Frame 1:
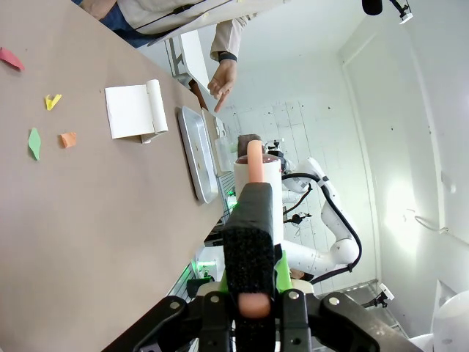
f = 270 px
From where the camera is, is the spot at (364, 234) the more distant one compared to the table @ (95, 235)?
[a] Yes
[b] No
[a]

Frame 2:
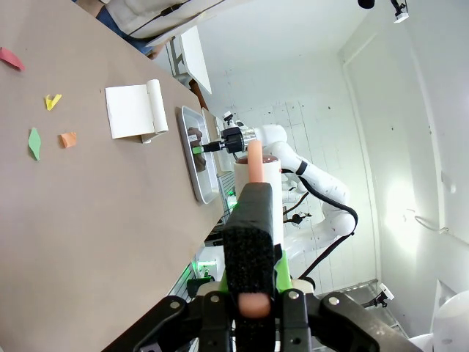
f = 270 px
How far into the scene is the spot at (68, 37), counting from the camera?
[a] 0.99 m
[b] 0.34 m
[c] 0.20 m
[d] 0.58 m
[b]

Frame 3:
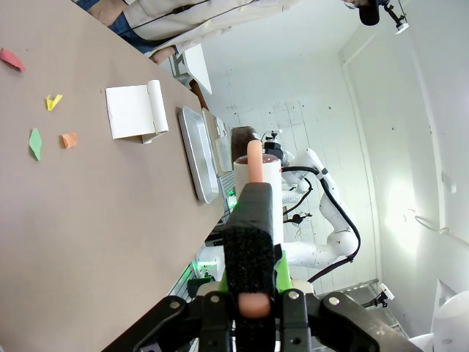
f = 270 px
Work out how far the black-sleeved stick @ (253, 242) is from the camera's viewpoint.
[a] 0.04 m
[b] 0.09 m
[b]

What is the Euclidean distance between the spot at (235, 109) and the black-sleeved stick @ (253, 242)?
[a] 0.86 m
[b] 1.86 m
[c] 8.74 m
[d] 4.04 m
[d]

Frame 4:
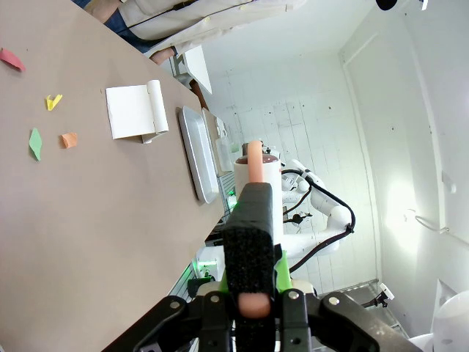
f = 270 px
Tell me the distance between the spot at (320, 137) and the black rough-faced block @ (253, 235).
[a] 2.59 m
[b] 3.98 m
[b]

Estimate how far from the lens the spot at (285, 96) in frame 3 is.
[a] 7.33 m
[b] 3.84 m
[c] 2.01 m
[b]

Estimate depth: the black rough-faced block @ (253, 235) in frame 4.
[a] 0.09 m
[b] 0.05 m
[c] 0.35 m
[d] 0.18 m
[a]

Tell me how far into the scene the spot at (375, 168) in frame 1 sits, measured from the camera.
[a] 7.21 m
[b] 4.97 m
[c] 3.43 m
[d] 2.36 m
[c]

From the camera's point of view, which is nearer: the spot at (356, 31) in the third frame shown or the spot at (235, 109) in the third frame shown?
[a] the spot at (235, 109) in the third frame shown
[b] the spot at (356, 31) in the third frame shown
[b]

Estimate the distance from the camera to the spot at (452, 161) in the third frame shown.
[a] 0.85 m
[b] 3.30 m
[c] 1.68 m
[c]

